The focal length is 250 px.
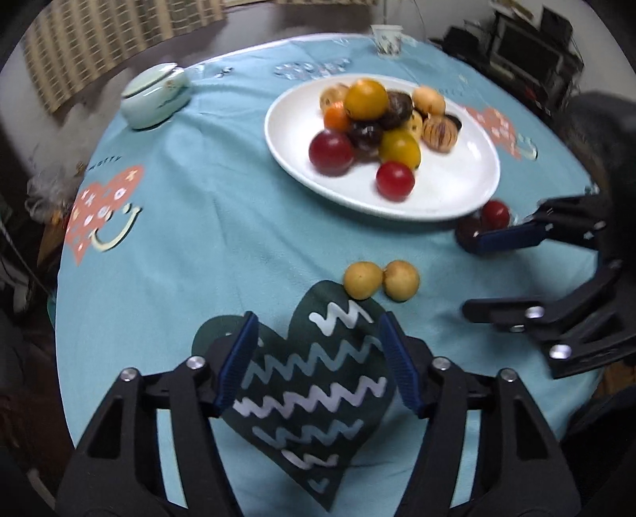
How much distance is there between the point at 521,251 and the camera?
18.1cm

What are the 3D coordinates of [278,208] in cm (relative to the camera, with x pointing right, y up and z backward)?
(-3.4, 3.7, -20.3)

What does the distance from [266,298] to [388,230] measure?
0.108 metres

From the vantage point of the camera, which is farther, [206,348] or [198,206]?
[198,206]

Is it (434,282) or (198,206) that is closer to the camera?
(434,282)

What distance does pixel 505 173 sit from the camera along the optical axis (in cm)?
23.2

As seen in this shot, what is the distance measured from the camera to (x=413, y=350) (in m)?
0.085

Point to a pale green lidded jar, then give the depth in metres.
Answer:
(153, 97), 0.255 metres

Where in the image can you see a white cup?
[387, 38]

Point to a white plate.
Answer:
[456,191]

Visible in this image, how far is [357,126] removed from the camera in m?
0.189

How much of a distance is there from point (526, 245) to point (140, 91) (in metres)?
0.507

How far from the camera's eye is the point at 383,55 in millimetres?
403

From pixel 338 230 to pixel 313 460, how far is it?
6.72 inches

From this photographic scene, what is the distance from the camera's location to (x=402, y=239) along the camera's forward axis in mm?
188

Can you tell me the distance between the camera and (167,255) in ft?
0.595

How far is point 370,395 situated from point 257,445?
0.268 ft

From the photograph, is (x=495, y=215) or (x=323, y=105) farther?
(x=323, y=105)

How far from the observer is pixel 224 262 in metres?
0.178

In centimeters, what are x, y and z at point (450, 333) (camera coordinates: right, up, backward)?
(9.5, -5.8, -15.1)
